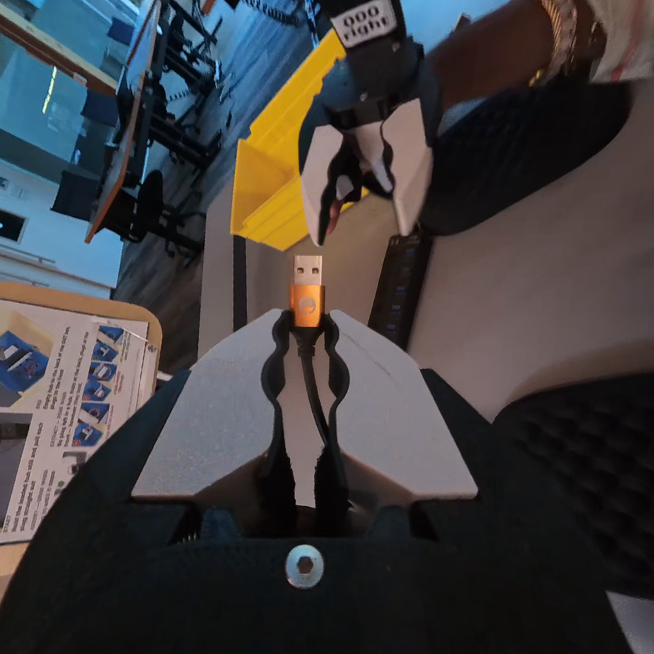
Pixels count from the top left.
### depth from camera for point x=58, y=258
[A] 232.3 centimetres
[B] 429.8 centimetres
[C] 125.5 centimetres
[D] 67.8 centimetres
[B]

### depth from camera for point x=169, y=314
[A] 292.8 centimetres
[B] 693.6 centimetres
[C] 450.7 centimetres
[A]

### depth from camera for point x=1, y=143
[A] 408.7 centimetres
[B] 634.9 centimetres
[A]

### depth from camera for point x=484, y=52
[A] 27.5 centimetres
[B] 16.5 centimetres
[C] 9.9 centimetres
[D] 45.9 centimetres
[A]

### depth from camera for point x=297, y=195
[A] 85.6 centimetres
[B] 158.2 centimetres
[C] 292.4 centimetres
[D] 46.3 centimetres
[D]

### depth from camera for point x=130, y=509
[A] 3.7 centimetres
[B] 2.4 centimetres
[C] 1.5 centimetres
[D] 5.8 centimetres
[D]

